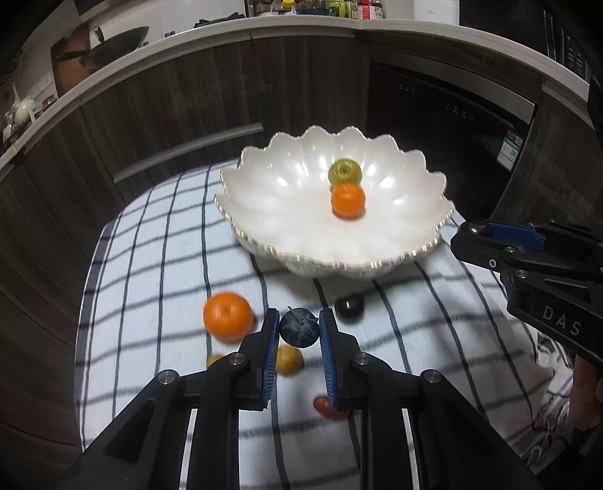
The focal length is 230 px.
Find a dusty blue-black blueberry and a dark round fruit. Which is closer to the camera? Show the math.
Dusty blue-black blueberry: at (299, 327), depth ≈ 11.3 cm
Dark round fruit: at (349, 307), depth ≈ 20.2 cm
Comparison: 11.3 < 20.2
Closer to the camera: dusty blue-black blueberry
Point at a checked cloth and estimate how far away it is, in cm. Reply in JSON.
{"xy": [158, 264], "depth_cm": 26.8}
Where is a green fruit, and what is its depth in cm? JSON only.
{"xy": [344, 172], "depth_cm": 29.2}
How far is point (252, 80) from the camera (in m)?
0.569
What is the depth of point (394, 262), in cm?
17.0
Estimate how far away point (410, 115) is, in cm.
54.7
